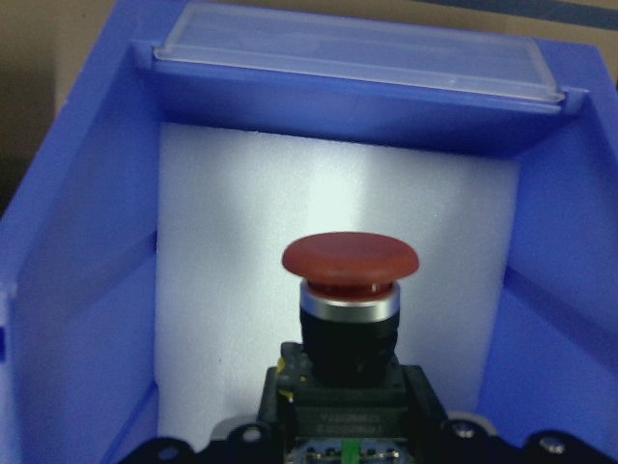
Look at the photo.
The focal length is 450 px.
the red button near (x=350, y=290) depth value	13 centimetres
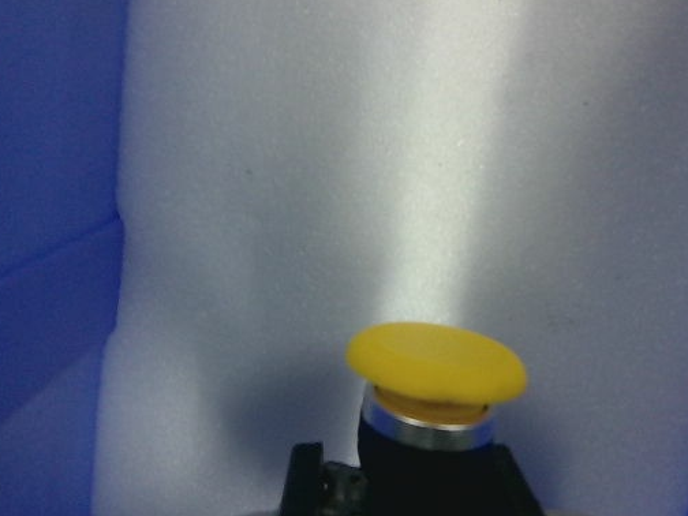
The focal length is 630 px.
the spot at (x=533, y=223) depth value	17 centimetres
